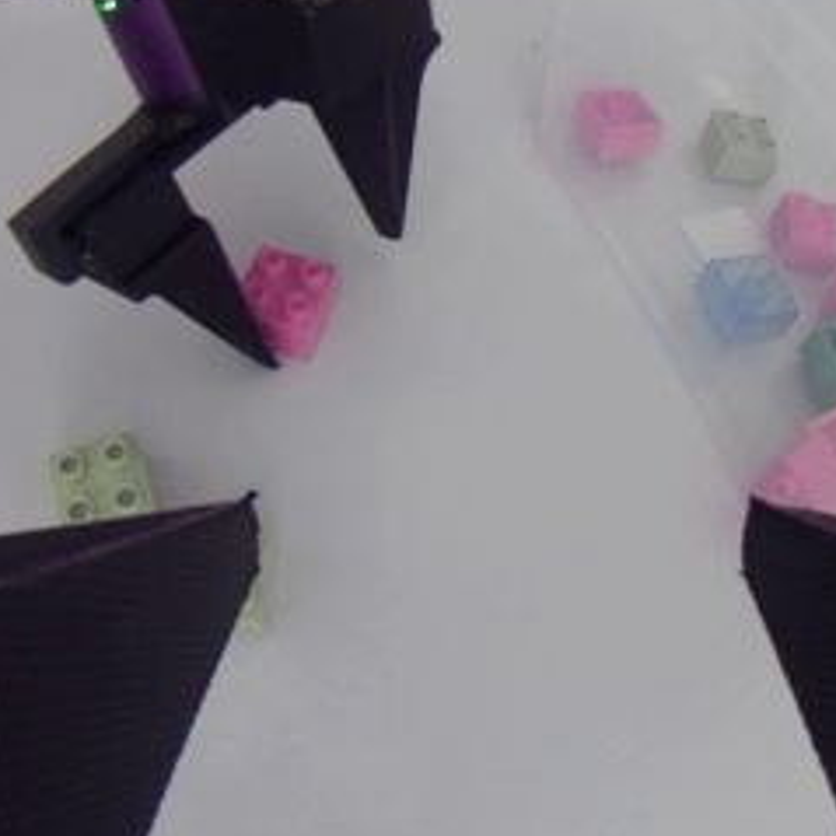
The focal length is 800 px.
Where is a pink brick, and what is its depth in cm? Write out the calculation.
Position in the image: (288, 285)
Edges: (269, 347), (299, 257)
Apparent size = √((299 - 269)² + (347 - 257)²) = 95 px
Real size ≈ 3.4 cm
Depth = focal length × real size / apparent size = 800 × 3.4 / 95 = 28.6 cm
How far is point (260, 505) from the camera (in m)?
0.247
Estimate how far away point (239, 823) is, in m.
0.187
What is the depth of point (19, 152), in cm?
30.8
